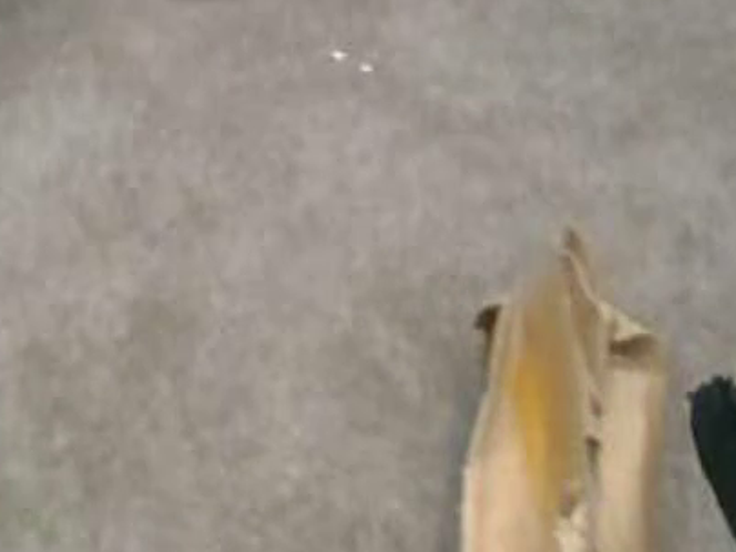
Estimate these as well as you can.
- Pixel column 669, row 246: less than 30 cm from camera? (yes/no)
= no
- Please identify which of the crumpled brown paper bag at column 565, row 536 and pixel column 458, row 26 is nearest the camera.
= crumpled brown paper bag at column 565, row 536
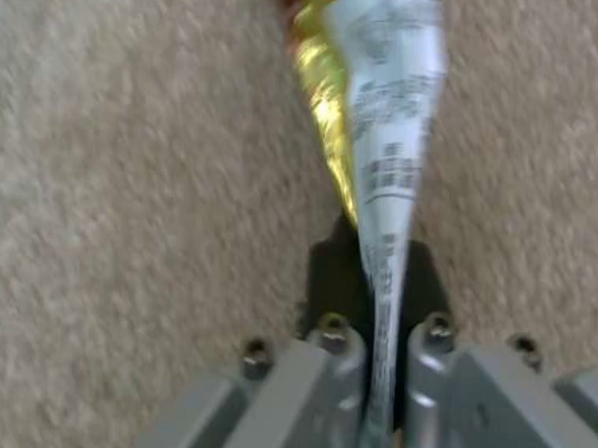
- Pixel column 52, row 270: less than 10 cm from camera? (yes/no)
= no
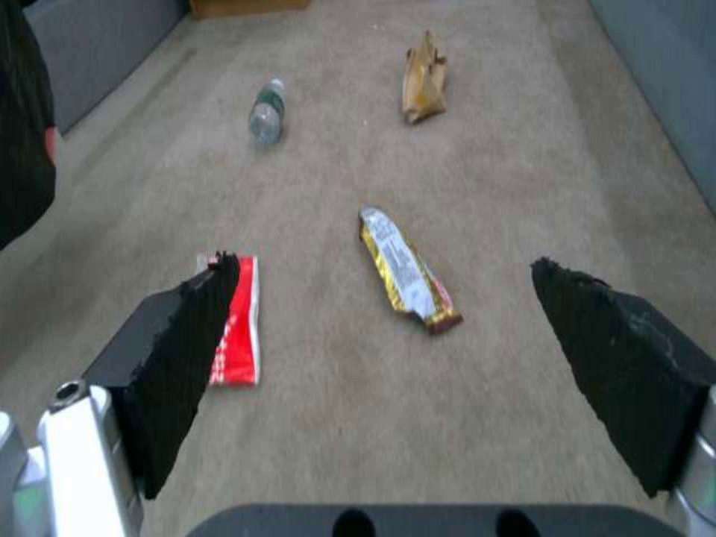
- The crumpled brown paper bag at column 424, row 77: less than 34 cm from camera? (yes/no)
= no
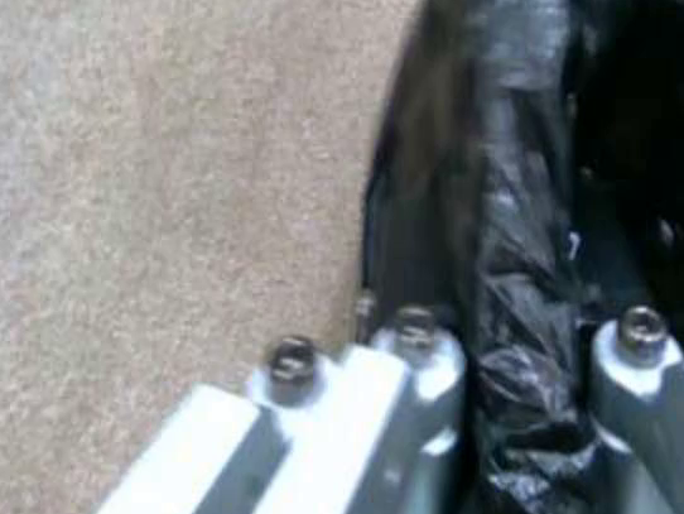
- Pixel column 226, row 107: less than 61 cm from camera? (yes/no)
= yes
